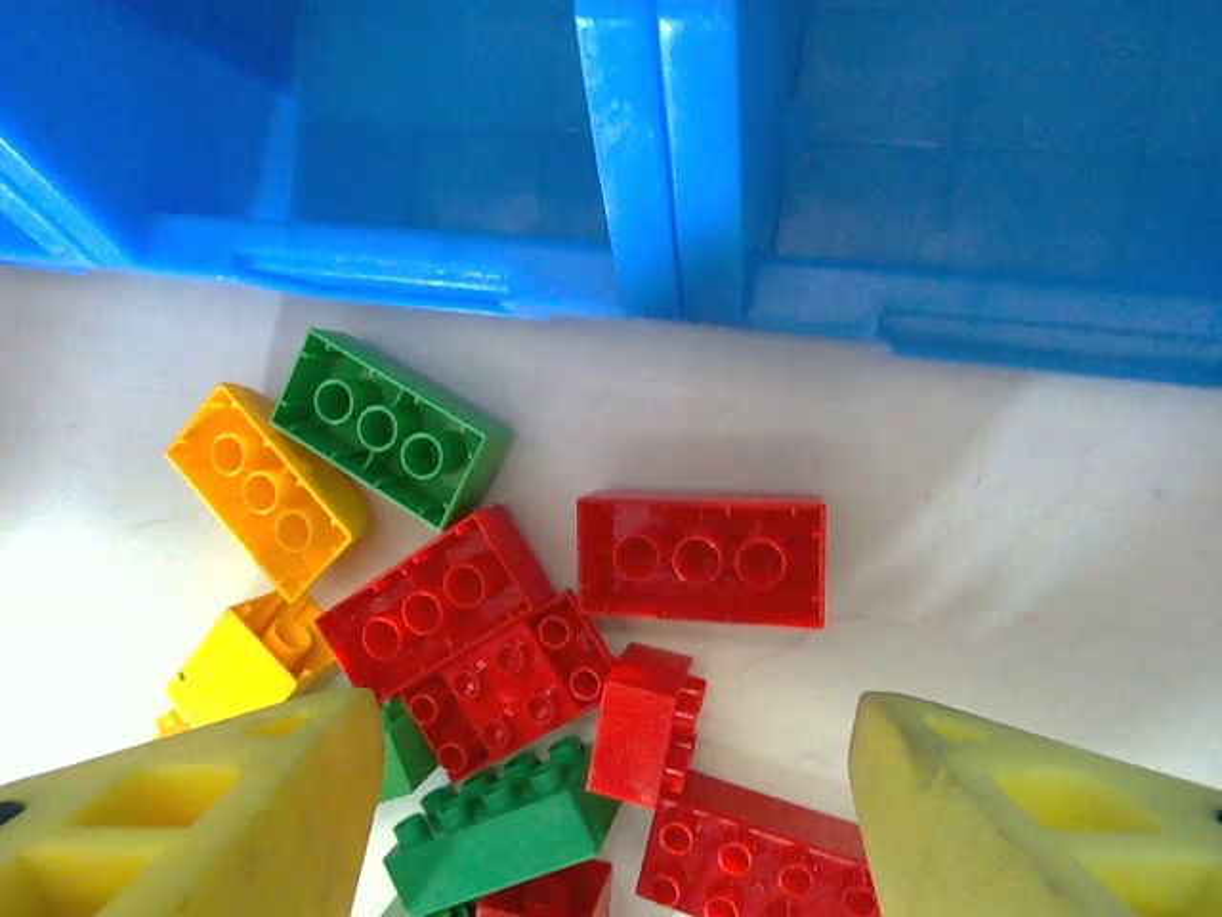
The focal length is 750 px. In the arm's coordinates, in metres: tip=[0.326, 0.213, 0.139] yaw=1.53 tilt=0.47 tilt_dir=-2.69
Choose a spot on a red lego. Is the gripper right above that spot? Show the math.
Red lego: at (659, 554)
Spot straight below the gripper: (709, 568)
Offset right in the picture: about -0.013 m
Offset up in the picture: about 0.003 m
Picture right, in the arm's axes = (cos(yaw), sin(yaw)) = (cos(1.53), sin(1.53)) = (0.041, 0.999)
Picture up, in the arm's axes = (-sin(yaw), cos(yaw)) = (-0.999, 0.041)
Move = offset right * picture right + offset up * picture up = -0.013 * (0.041, 0.999) + 0.003 * (-0.999, 0.041) = (-0.004, -0.013) m
Goal = tip + move = (0.326, 0.213) + (-0.004, -0.013) = (0.322, 0.200) m
Distance to move = sqrt((-0.004)^2 + (-0.013)^2) = 0.014 m
Lined up (within 0.02 m)? 0.014 < 0.02, so yes
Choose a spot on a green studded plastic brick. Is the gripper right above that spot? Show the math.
Green studded plastic brick: at (354, 405)
Spot straight below the gripper: (709, 568)
Offset right in the picture: about -0.102 m
Offset up in the picture: about 0.042 m
Picture right, in the arm's axes = (cos(yaw), sin(yaw)) = (cos(1.53), sin(1.53)) = (0.041, 0.999)
Picture up, in the arm's axes = (-sin(yaw), cos(yaw)) = (-0.999, 0.041)
Move = offset right * picture right + offset up * picture up = -0.102 * (0.041, 0.999) + 0.042 * (-0.999, 0.041) = (-0.046, -0.100) m
Goal = tip + move = (0.326, 0.213) + (-0.046, -0.100) = (0.280, 0.113) m
Distance to move = sqrt((-0.046)^2 + (-0.100)^2) = 0.110 m
Lined up (within 0.02 m)? 0.110 >= 0.02, so no
